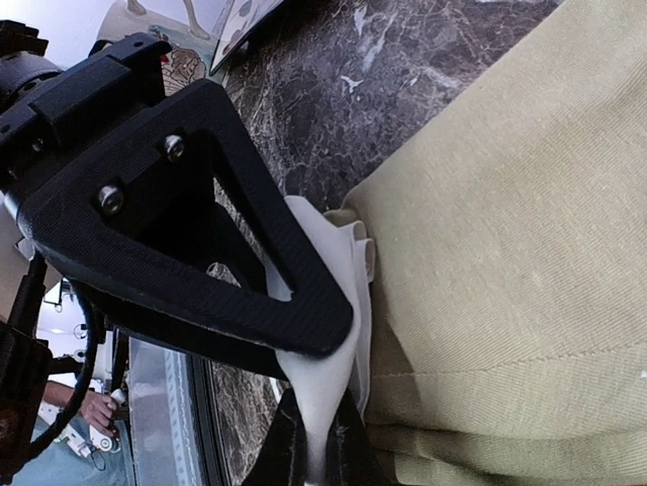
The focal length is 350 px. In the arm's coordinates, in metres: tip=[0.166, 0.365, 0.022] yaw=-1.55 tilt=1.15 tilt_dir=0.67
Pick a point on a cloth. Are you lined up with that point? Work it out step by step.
Cloth: pixel (503, 218)
Spot straight below the gripper: (336, 416)
Error right in the picture ≈ 0.062 m
Error up in the picture ≈ 0.042 m
Picture right, in the arm's axes = (cos(yaw), sin(yaw)) = (cos(-1.55), sin(-1.55)) = (0.021, -1.000)
Picture up, in the arm's axes = (-sin(yaw), cos(yaw)) = (1.000, 0.021)
Move = error right × picture right + error up × picture up = 0.062 × (0.021, -1.000) + 0.042 × (1.000, 0.021) = (0.043, -0.061) m
Goal = tip + move = (0.166, 0.365) + (0.043, -0.061) = (0.209, 0.304) m
Length of the move = √(0.043² + (-0.061)²) = 0.075 m
Lined up (within 0.02 m)? 0.075 ≥ 0.02, so no
